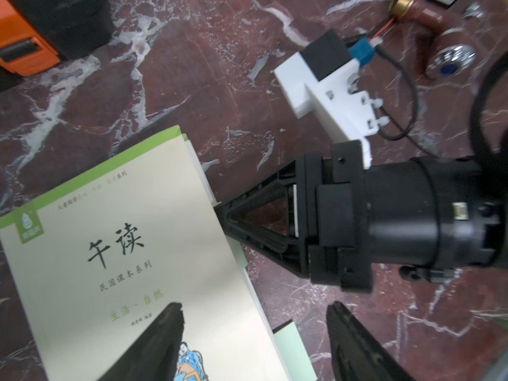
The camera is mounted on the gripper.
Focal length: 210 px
Q1. If a person looks straight into the lens, is the book seen at 116,246 on their left side relative to the pale green sticky note seen at 287,337?
A1. no

Q2. Seen from the camera, to align the gripper with the book seen at 116,246, should I move the gripper right or left?
A2. left

Q3. In a Cartesian frame with y pointing up over the image, would subtracting the y of the book seen at 116,246 from the y of the pale green sticky note seen at 287,337 give a negative or positive number?
A3. negative

Q4. Cutting away the image from the top down, is the book seen at 116,246 gone before the pale green sticky note seen at 287,337?
A4. yes

